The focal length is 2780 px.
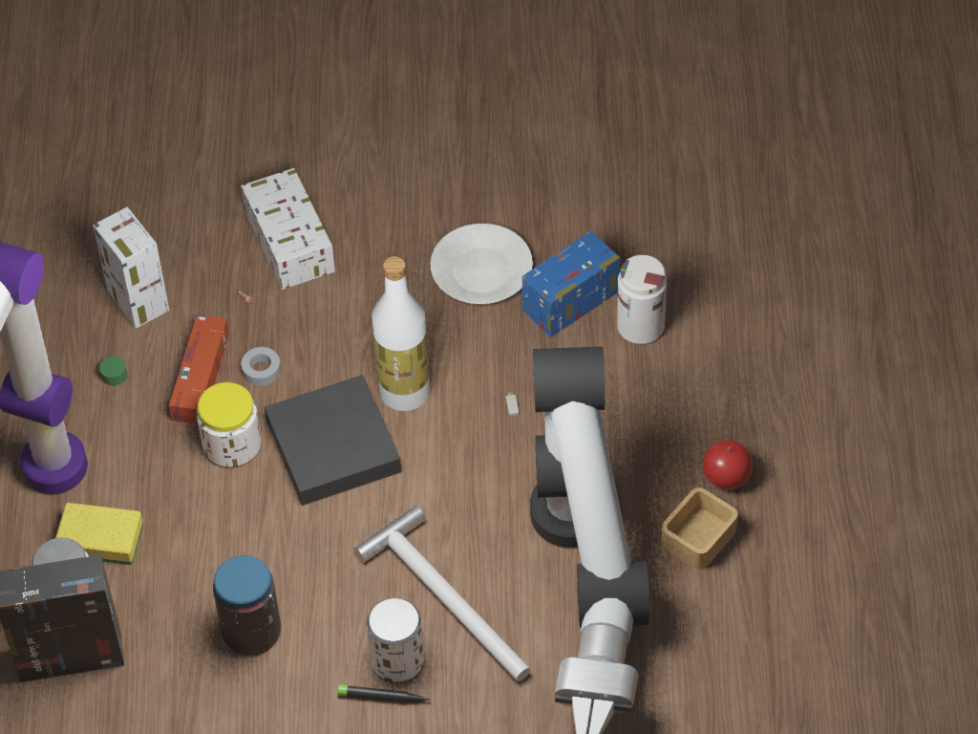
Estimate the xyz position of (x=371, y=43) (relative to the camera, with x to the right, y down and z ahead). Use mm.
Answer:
(-193, -528, 4530)

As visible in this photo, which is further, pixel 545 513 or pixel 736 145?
pixel 736 145

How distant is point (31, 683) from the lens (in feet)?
12.613

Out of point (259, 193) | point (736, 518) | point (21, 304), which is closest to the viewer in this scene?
point (21, 304)

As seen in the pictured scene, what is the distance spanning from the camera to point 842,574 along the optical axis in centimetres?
391.6

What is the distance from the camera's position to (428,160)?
4.382 metres

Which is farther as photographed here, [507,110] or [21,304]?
[507,110]

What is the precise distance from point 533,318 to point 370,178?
1.253ft

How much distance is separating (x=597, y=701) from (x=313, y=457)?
59.5 centimetres

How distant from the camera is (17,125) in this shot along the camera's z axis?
14.581 feet

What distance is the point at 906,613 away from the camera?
12.721 feet

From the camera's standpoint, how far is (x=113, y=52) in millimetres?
4532

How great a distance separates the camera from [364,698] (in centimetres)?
381.3

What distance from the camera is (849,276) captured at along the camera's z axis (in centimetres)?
422.6

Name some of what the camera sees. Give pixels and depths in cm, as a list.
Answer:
- box (570,284): 412.2 cm

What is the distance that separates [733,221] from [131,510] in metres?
1.042

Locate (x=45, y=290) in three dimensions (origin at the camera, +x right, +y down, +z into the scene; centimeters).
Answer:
(-67.9, -11.8, 424.8)

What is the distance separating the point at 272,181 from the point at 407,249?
0.233 meters
